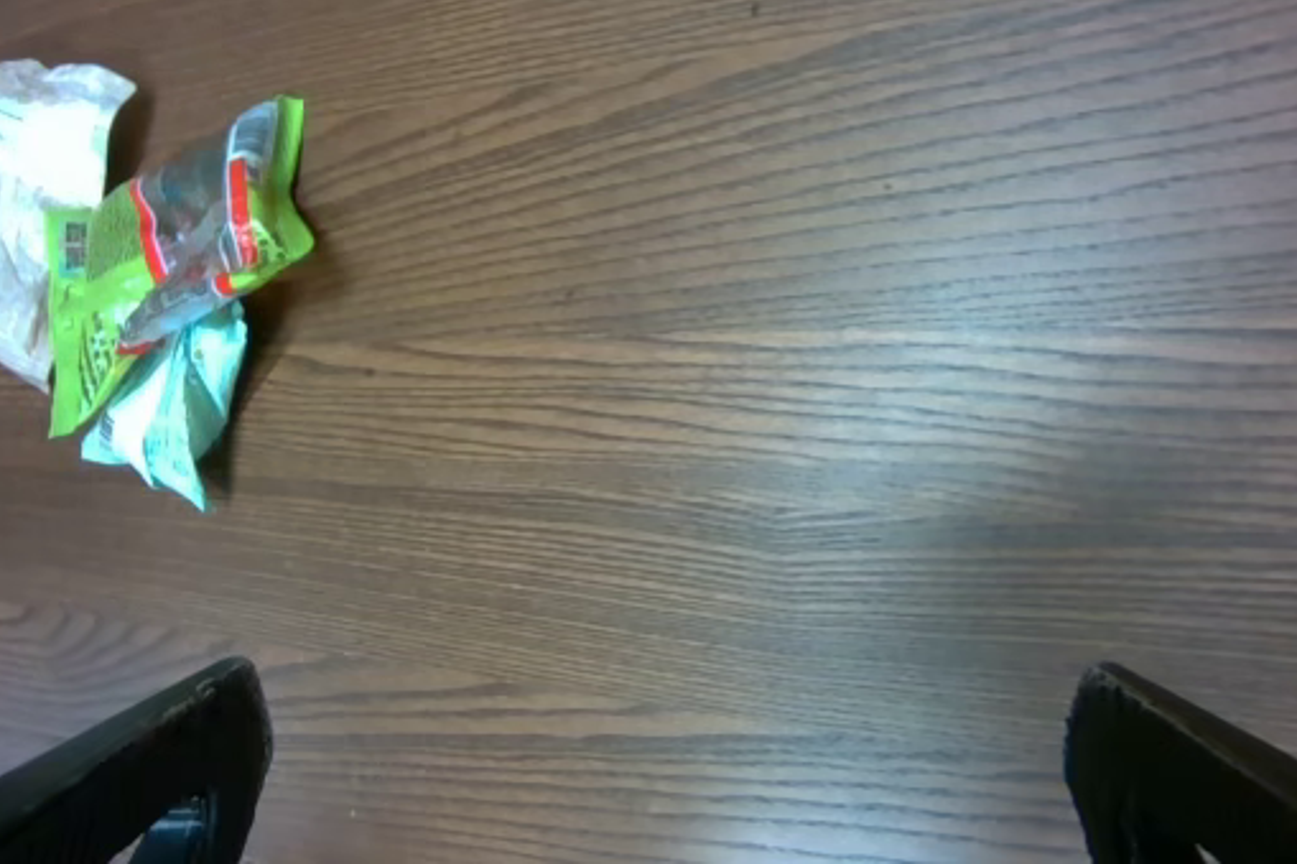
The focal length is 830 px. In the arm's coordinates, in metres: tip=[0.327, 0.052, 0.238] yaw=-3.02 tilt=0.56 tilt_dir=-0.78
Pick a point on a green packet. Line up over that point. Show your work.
Green packet: at (192, 235)
Where the gripper would land: (890, 491)
Error right in the picture: about -0.335 m
Error up in the picture: about 0.117 m
Picture right, in the arm's axes = (cos(yaw), sin(yaw)) = (cos(-3.02), sin(-3.02)) = (-0.993, -0.121)
Picture up, in the arm's axes = (-sin(yaw), cos(yaw)) = (0.121, -0.993)
Move = error right * picture right + error up * picture up = -0.335 * (-0.993, -0.121) + 0.117 * (0.121, -0.993) = (0.347, -0.076) m
New position = tip + move = (0.327, 0.052) + (0.347, -0.076) = (0.674, -0.024) m
Distance to move = sqrt(0.347^2 + (-0.076)^2) = 0.355 m
Already lined up (within 0.02 m)? 0.355 >= 0.02, so no
